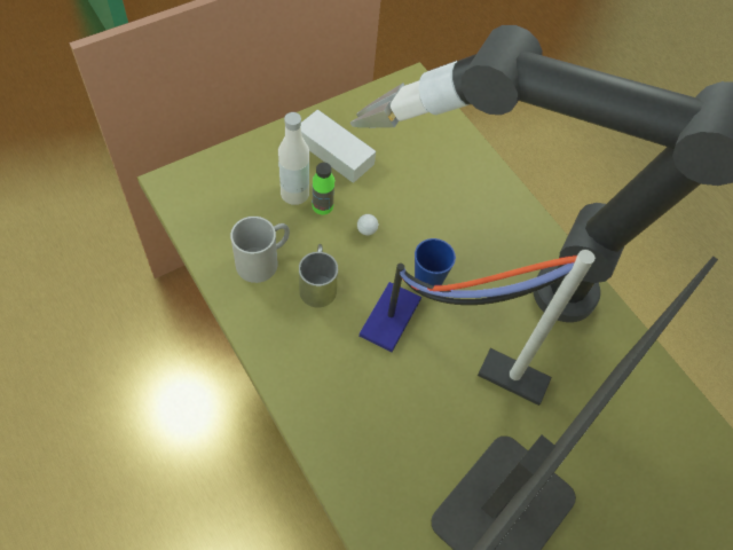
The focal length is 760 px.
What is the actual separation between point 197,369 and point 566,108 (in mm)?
1386

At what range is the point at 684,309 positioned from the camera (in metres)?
2.36

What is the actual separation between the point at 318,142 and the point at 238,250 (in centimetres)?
34.7

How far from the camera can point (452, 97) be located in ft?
4.07

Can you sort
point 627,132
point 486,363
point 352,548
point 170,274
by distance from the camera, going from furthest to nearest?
point 170,274
point 486,363
point 352,548
point 627,132

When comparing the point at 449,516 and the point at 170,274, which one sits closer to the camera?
the point at 449,516

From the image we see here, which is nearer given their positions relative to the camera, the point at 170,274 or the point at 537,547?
the point at 537,547

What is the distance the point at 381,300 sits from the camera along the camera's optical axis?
1462 mm

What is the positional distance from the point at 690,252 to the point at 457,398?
1430mm

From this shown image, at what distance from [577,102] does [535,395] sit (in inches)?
21.47

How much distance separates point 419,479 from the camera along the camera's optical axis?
130.8 centimetres

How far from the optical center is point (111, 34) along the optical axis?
1.53 metres

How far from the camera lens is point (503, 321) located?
147.3 cm

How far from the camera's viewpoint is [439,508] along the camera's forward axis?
4.185 ft

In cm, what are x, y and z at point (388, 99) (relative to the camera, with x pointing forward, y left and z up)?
(136.1, -4.0, 31.6)

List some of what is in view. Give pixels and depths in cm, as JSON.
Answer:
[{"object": "ball", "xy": [368, 225], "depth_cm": 151.9}, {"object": "bottle", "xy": [323, 189], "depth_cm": 149.6}, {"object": "mug", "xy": [317, 273], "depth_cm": 148.7}]

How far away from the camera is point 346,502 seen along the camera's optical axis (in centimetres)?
128.0

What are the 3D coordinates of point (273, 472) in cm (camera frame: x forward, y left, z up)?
(202.2, 24.9, -52.8)
